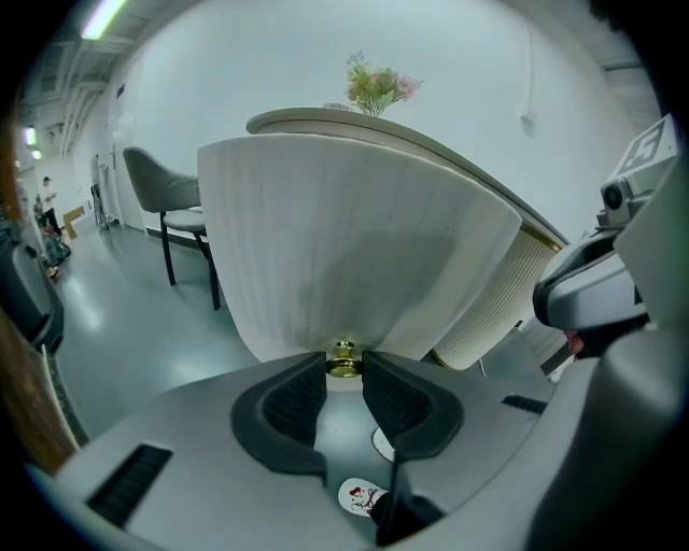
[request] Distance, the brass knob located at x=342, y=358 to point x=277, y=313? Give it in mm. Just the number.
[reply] 52
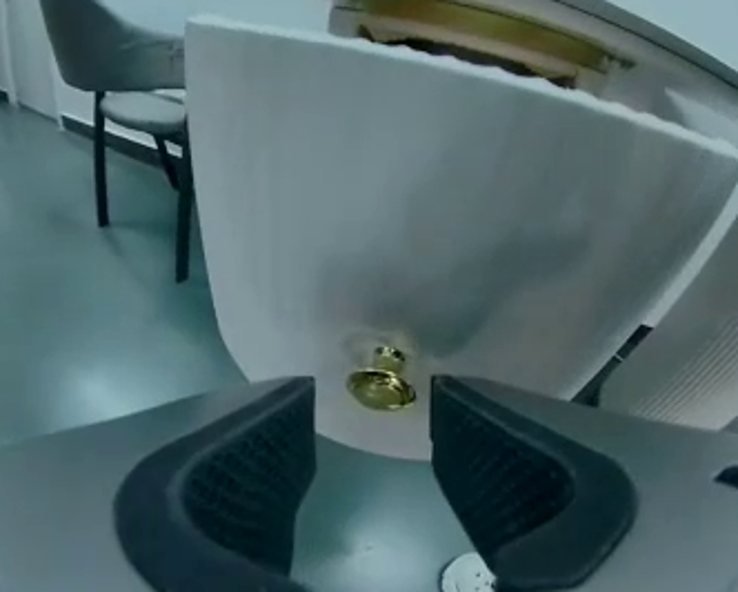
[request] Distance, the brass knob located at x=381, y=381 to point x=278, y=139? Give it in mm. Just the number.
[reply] 83
